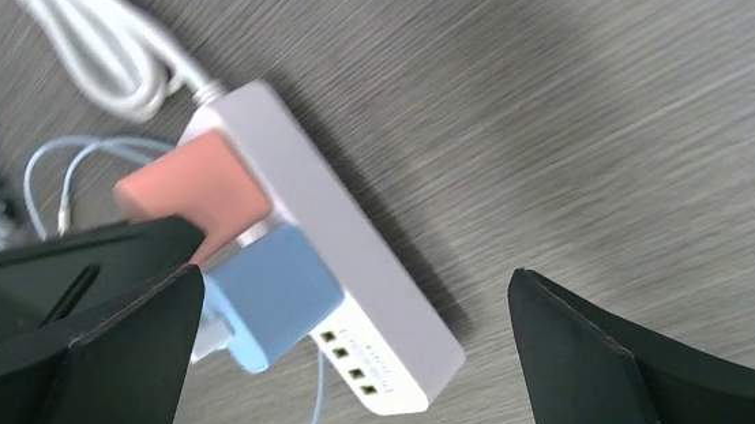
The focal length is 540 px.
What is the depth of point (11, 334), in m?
0.161
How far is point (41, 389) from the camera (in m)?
0.075
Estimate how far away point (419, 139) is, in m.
0.231
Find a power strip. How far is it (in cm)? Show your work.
Pixel: (386, 341)
Edges: (211, 101), (430, 402)
Span in the image = √((430 - 211)² + (402 - 101)²) = 372 px
Physical span ≈ 15.1 cm
Depth = focal length · physical span / span in the image = 540 · 15.1 / 372 = 21.9 cm
